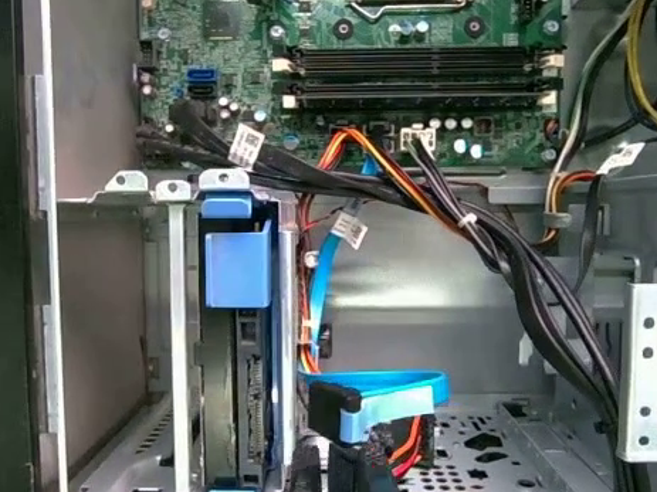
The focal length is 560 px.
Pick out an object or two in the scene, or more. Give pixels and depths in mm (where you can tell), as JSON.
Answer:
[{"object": "black cables", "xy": [521, 258]}, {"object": "blue cable connector", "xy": [346, 418]}, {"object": "disk", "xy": [240, 372], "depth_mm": 201}]

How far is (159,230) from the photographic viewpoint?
34.8cm

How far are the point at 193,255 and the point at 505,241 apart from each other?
15.0cm

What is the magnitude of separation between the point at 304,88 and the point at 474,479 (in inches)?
8.74

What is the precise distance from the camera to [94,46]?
0.268 m

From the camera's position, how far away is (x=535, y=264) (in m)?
0.263

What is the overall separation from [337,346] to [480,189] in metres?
0.130

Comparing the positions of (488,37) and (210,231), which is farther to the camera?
(488,37)

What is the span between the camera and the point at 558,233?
11.99 inches

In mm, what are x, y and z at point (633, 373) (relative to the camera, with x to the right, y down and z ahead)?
(102, 43, 189)

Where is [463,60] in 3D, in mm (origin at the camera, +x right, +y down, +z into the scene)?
(76, -105, 320)

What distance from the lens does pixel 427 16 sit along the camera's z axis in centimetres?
32.4

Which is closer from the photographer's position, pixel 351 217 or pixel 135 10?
pixel 351 217

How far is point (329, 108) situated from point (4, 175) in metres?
0.189

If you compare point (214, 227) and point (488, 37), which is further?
point (488, 37)

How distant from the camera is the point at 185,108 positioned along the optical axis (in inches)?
11.10

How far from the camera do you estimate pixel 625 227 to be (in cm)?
25.5

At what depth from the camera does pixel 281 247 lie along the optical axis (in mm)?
205
